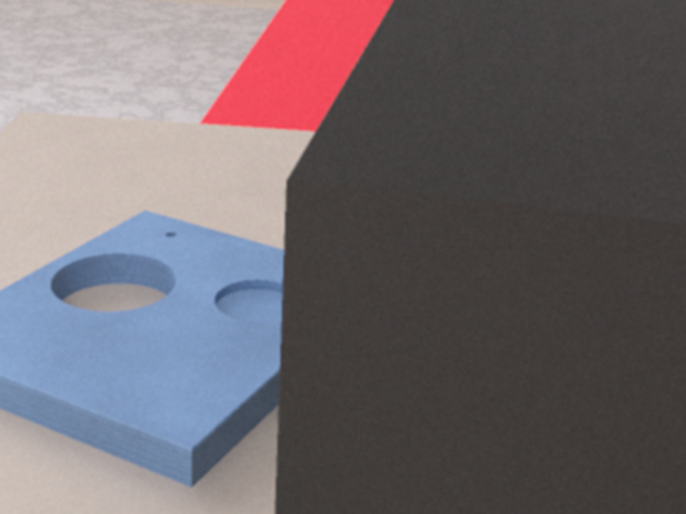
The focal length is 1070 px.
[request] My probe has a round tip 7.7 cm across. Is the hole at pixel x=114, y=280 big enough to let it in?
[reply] No
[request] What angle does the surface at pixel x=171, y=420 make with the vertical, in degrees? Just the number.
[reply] 90
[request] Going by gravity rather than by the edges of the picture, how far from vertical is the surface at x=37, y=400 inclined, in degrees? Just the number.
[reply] 0
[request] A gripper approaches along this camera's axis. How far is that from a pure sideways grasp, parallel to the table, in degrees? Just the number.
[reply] 26
